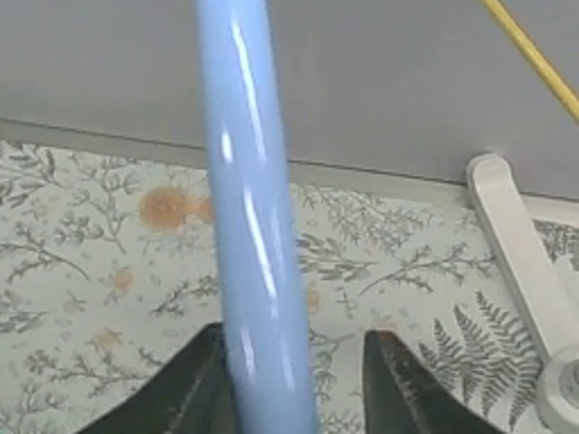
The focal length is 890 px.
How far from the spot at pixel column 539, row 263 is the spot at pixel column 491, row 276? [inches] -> 1.4 inches
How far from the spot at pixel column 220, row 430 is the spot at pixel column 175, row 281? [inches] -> 21.0 inches
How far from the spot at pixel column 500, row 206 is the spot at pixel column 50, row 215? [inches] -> 13.4 inches
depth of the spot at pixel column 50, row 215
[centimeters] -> 68.7 centimeters
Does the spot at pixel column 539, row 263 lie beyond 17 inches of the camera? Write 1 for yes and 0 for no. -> 1
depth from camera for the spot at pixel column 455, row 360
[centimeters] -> 59.7 centimeters
